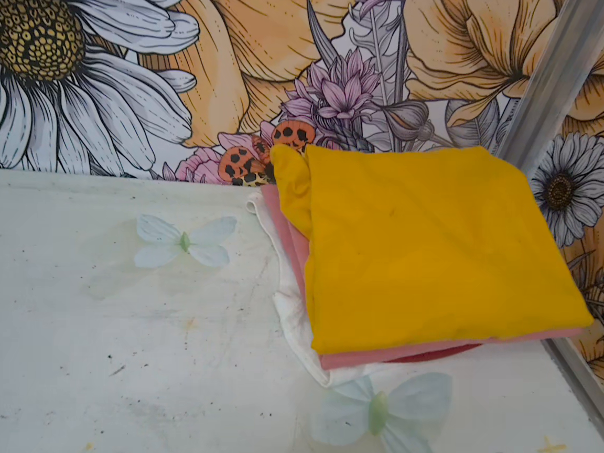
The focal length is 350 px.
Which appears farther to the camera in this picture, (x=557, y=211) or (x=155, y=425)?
(x=557, y=211)

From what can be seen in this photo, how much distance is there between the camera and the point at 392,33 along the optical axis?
41.1cm

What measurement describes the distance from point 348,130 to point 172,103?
8.48 inches

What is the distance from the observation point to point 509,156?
1.553ft

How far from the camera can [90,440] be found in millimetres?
206

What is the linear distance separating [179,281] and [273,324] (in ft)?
0.32

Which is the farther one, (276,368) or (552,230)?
(552,230)

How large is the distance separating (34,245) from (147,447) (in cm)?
23.3

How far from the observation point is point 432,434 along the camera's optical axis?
0.23m

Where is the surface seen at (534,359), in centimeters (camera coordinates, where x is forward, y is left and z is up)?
(28.6, -20.1, -10.8)

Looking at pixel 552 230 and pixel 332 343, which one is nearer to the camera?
pixel 332 343

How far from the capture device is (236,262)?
34.8 centimetres

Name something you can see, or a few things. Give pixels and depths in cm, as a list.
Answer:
- dusty pink tee (363,360): 23.7 cm
- mustard-yellow tee (416,253): 25.7 cm
- white cloth (291,312): 28.7 cm

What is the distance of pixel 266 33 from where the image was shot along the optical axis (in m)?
0.41

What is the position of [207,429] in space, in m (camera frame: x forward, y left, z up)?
(0.217, 0.061, -0.124)

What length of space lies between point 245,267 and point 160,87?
0.758 ft

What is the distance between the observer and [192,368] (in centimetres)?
25.1

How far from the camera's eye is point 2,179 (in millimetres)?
419
